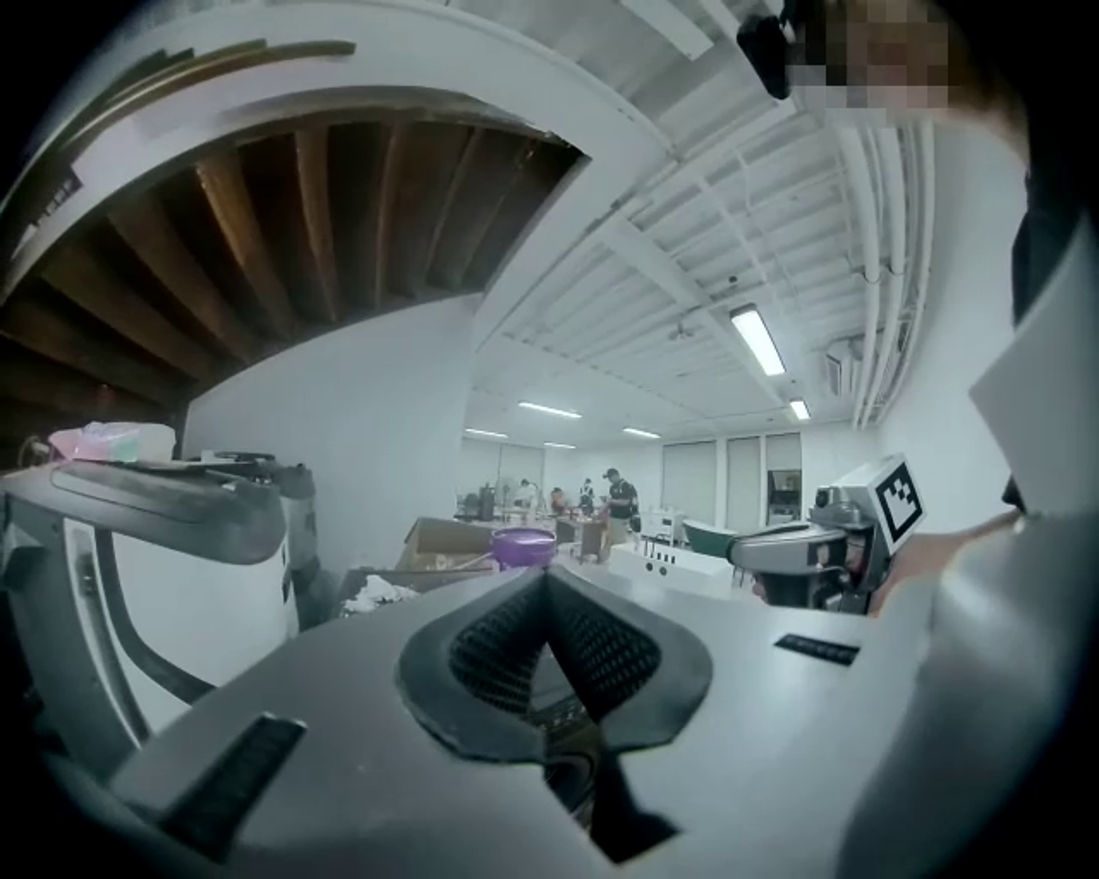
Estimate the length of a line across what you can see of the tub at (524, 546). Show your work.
Real size ~ 14.7 cm
Opposite edges: (491, 549), (555, 549)
Size in pixels = 555 - 491 = 64 px
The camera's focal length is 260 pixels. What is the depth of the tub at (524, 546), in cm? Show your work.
Depth = focal length * real size / size in pixels = 260 * 14.7 / 64 = 59.7 cm
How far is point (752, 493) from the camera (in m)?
4.372
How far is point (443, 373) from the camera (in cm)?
163.4
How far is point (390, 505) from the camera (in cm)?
136.4
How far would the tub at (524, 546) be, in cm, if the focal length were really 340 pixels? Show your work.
Depth = focal length * real size / size in pixels = 340 * 14.7 / 64 = 78.1 cm
